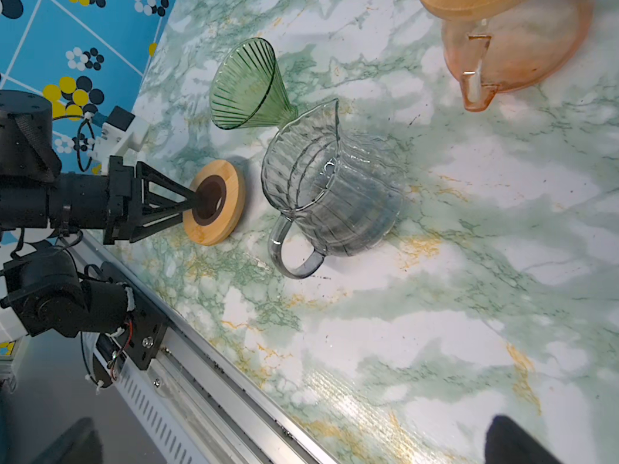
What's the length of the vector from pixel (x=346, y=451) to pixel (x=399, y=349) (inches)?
My estimate is 4 in.
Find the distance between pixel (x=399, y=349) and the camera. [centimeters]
About 32 cm from the camera.
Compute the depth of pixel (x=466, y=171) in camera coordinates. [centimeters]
The depth is 32 cm.
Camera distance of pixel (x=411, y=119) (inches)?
About 14 in.
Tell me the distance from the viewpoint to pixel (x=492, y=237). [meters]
Looks like 0.30 m.
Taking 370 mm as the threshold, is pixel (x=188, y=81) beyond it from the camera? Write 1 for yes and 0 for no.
1
